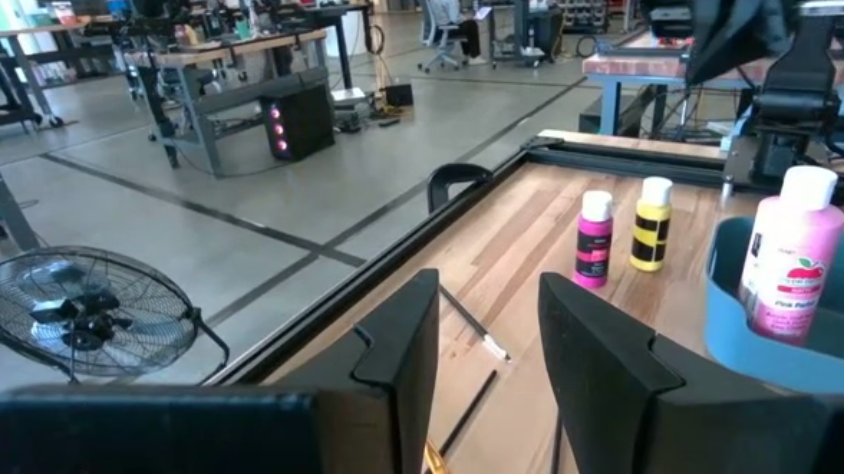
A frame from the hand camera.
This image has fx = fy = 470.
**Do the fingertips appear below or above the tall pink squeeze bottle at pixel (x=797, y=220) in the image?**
Below

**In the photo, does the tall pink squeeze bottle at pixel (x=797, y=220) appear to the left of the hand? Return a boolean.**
False

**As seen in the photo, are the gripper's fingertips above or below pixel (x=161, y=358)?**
Above

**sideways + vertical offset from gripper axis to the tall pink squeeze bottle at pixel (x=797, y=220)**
Right 22.2 cm; down 5.0 cm

